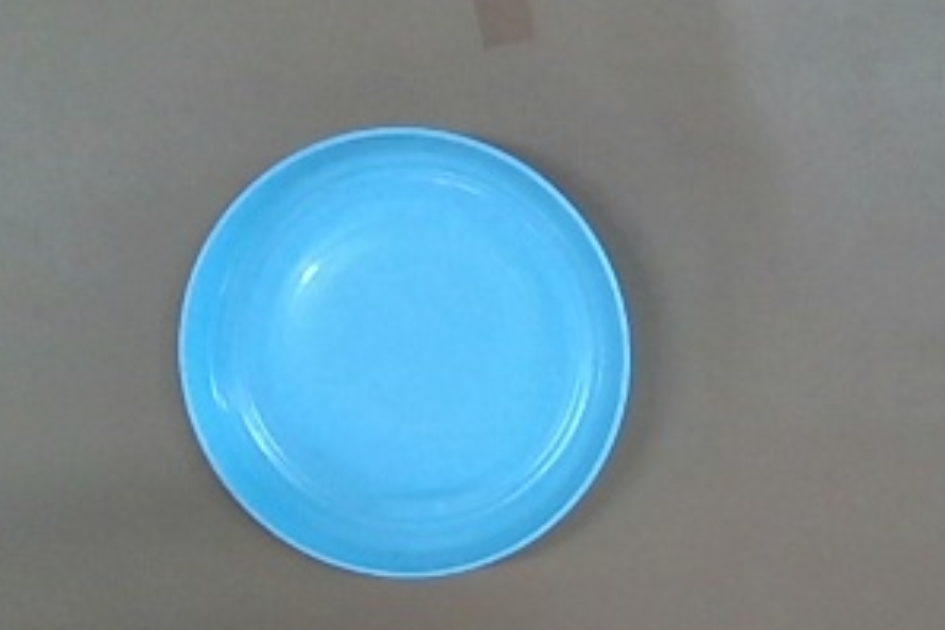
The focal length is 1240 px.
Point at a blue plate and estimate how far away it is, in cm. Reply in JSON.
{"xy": [402, 351], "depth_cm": 55.7}
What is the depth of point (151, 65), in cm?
54.9
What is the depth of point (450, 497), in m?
0.564
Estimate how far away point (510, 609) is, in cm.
57.8
